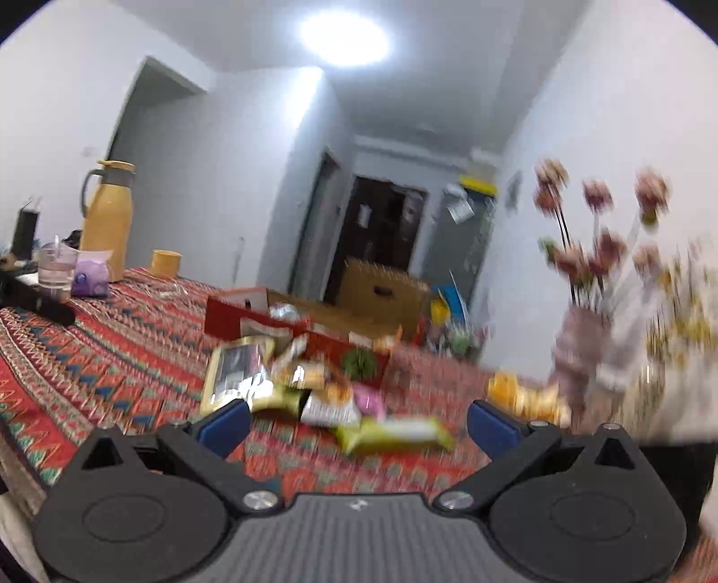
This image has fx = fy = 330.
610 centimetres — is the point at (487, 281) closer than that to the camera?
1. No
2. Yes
2.

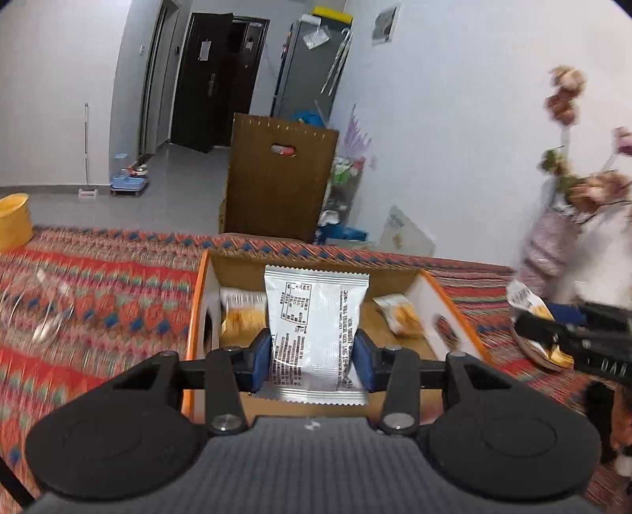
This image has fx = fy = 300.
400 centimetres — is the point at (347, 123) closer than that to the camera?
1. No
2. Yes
2.

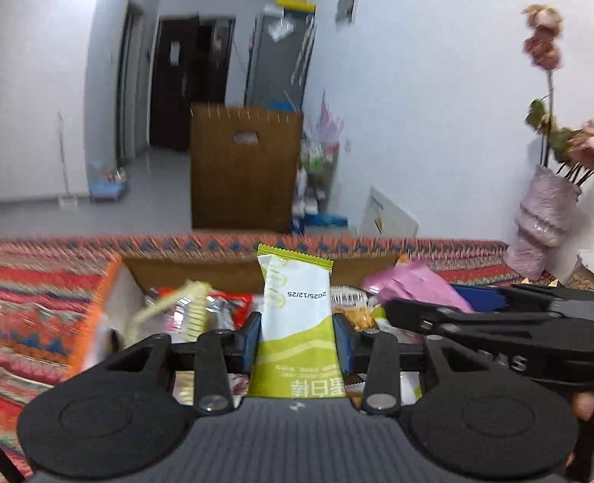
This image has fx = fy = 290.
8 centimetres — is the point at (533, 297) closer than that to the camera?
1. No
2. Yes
1.

